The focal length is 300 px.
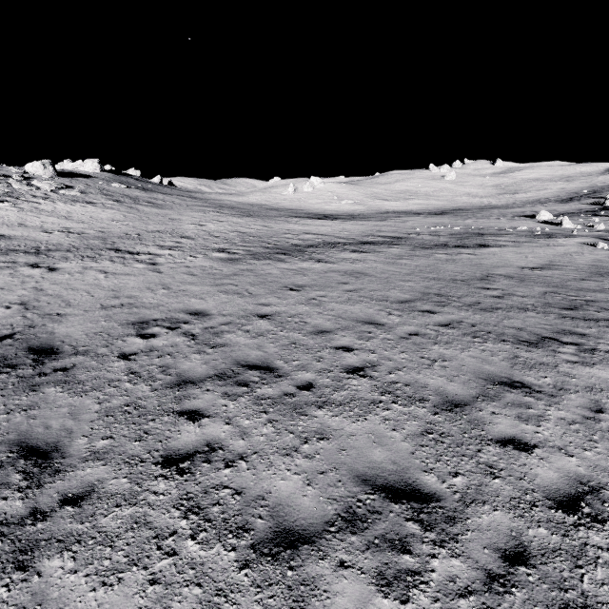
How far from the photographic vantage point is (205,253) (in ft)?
62.1

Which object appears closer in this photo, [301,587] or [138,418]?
[301,587]

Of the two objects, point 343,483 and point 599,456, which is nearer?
point 343,483

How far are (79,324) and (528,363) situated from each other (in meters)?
12.9

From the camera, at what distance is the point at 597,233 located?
84.8 feet

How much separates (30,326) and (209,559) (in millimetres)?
9717

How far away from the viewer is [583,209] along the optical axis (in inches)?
1695

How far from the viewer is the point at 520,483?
454 cm

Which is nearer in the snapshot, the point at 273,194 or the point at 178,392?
the point at 178,392

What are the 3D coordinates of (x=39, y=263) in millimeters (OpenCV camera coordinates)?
(-14183, -2215, 16297)

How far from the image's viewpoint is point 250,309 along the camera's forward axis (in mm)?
10812

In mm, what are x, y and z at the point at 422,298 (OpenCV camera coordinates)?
(4571, -241, 11844)

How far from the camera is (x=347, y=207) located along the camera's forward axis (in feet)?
194

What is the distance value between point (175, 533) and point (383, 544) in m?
2.62

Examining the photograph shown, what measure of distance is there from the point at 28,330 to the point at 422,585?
11565 mm

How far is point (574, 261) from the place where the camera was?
57.3 ft

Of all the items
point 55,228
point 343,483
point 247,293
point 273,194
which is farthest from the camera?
point 273,194

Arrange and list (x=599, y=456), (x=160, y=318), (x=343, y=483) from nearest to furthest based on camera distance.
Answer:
(x=343, y=483) < (x=599, y=456) < (x=160, y=318)

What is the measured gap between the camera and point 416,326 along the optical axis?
9.50 m

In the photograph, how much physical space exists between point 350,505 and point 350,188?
247 ft

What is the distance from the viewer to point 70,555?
12.0ft

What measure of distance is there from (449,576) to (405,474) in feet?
4.30

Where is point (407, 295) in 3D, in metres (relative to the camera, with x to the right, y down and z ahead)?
(4.12, -0.36, 12.14)
